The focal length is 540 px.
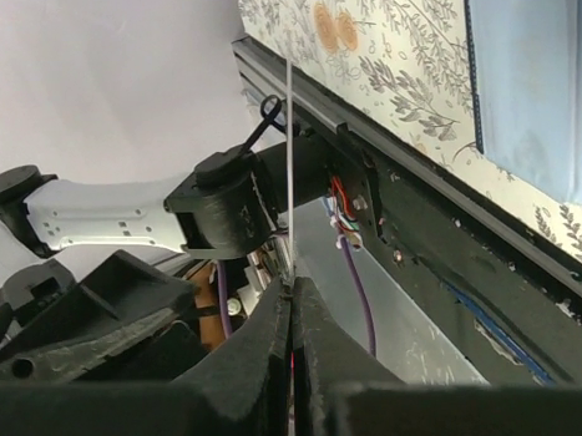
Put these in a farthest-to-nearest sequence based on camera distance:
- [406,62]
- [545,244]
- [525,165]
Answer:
[406,62]
[545,244]
[525,165]

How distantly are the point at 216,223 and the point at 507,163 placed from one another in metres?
0.270

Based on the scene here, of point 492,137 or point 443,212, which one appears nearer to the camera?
point 492,137

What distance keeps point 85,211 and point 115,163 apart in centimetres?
25.5

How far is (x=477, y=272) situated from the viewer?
0.334 metres

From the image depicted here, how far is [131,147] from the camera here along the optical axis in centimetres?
76.0

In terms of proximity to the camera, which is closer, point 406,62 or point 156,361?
point 156,361

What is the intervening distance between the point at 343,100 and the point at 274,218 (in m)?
0.122

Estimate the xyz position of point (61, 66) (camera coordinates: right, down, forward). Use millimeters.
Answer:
(-288, -190, 677)

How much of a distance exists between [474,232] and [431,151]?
2.17 inches

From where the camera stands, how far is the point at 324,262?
73.8cm

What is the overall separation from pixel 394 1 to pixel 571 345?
20.7 cm

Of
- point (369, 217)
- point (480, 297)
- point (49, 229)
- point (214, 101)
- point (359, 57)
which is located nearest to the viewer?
point (480, 297)

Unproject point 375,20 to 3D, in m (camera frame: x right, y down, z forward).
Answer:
(0.052, -0.121, 0.329)

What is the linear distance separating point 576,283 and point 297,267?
71.5 centimetres

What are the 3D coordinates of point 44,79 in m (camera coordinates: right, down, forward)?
(-0.309, -0.174, 0.675)

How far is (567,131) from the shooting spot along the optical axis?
0.653ft

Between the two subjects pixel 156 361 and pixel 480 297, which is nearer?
pixel 156 361

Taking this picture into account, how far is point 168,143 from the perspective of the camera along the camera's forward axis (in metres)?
0.781

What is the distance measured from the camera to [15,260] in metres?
0.466

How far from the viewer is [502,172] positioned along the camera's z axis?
268 millimetres

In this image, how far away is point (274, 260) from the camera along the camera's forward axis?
3.613 ft

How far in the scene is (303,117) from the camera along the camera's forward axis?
0.527 meters
